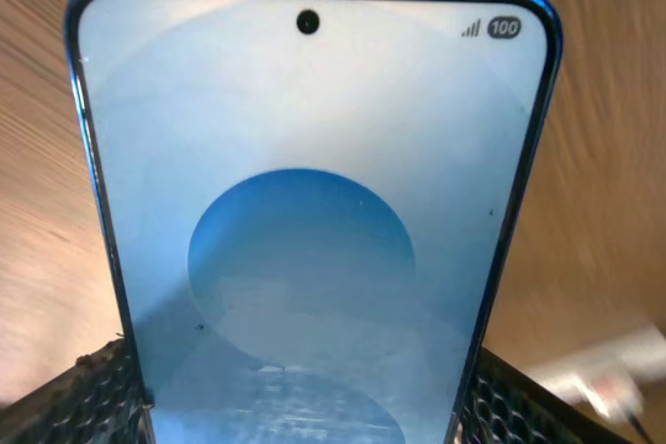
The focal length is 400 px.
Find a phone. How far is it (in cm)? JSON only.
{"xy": [311, 130], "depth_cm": 6.7}
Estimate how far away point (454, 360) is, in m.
0.084
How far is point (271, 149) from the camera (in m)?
0.069
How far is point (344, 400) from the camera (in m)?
0.089
